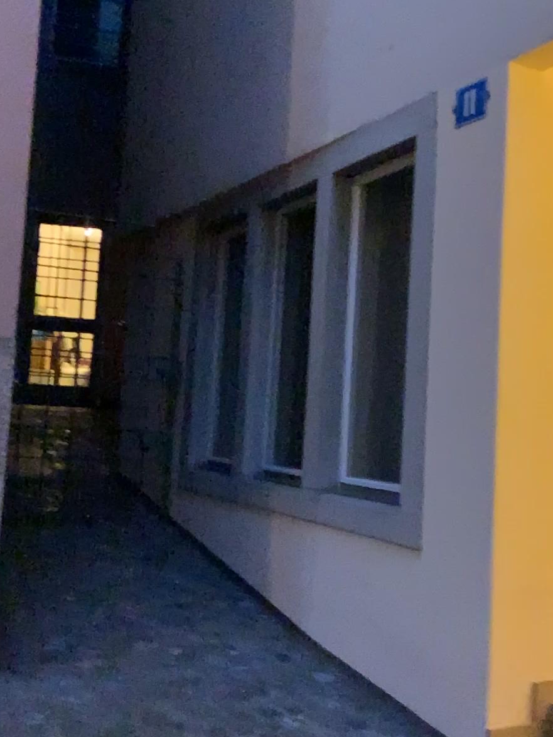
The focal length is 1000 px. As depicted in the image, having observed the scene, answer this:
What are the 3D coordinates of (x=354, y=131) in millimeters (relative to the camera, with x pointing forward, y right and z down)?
(4634, 367, -1120)

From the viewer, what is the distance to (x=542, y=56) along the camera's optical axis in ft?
11.8

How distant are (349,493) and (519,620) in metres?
1.17

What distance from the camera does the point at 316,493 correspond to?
4812mm

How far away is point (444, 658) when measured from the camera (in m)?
3.72

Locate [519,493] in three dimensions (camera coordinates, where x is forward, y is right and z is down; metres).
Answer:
(3.62, 0.89, 0.46)

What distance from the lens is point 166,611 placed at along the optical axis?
16.6 feet

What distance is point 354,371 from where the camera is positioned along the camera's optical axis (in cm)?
472

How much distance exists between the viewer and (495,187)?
3.64m

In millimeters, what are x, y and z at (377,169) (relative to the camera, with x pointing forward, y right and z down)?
(4542, 468, -922)

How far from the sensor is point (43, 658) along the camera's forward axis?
4.42 meters

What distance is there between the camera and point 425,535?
3.84 meters

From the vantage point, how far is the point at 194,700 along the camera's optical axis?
158 inches
